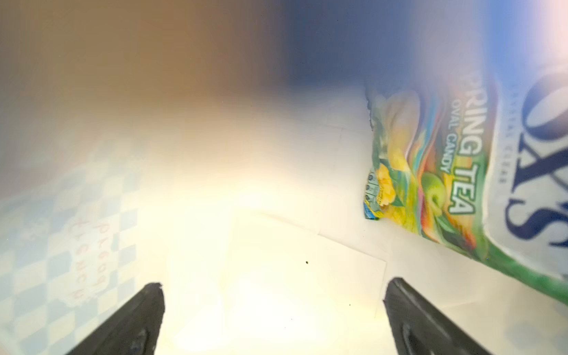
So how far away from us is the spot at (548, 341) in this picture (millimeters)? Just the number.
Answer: 154
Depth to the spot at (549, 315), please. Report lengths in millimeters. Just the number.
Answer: 154
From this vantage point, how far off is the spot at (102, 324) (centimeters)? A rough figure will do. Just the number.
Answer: 7
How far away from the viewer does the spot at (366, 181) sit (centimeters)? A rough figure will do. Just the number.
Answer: 21
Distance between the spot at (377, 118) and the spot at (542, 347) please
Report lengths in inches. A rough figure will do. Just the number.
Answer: 7
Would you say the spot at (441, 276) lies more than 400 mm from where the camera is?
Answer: No
